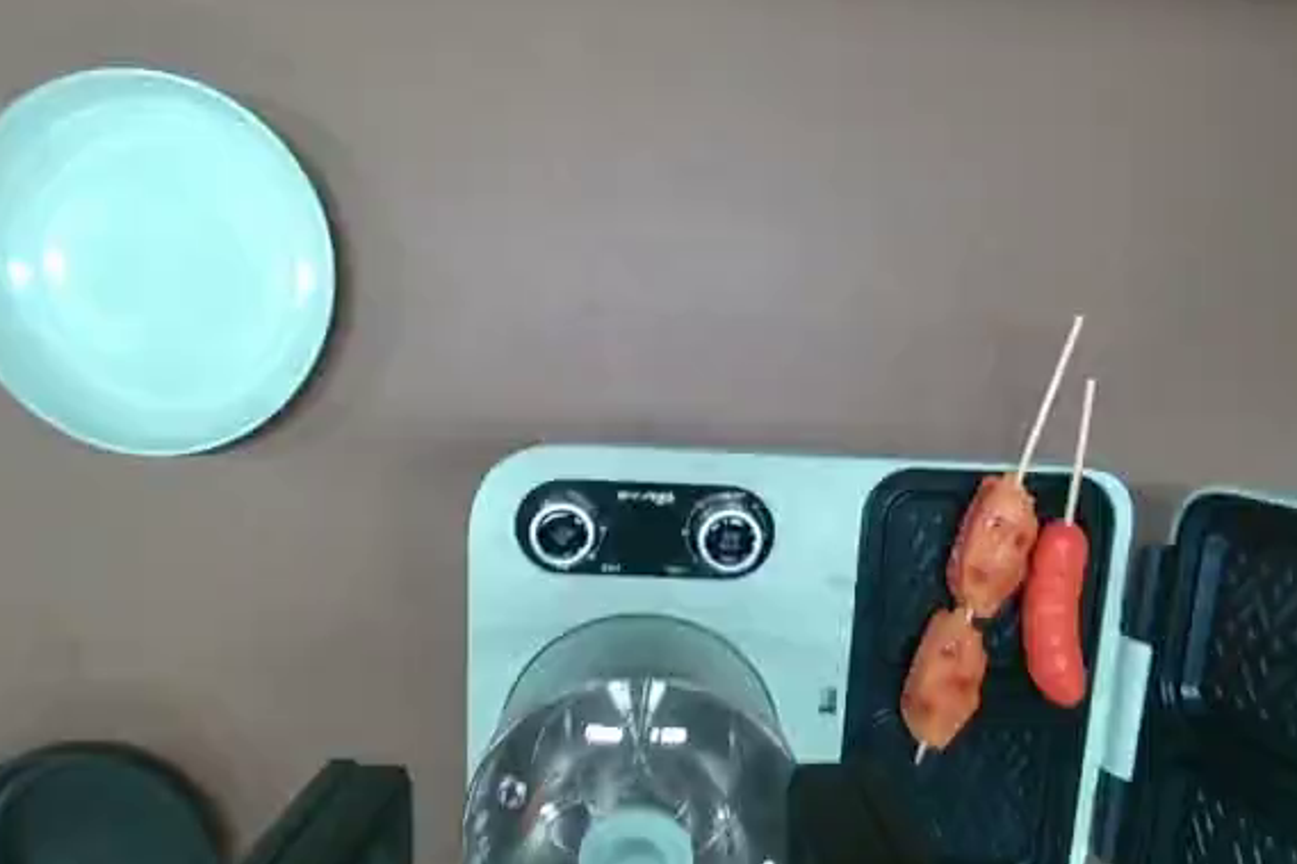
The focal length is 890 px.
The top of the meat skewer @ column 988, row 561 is 7.4 centimeters above the tabletop.
